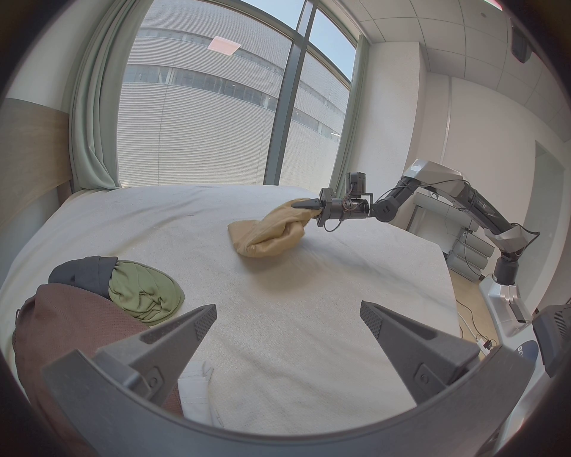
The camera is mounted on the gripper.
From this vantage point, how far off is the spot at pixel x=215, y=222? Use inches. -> 19.5 inches
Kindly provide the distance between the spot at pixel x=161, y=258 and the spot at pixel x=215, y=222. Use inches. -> 9.3 inches
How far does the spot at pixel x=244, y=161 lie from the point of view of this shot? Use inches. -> 53.1 inches
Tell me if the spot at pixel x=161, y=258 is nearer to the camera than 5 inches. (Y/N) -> N
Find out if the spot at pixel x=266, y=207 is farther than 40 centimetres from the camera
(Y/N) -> Y
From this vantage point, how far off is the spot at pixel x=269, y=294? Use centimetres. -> 27.8 centimetres
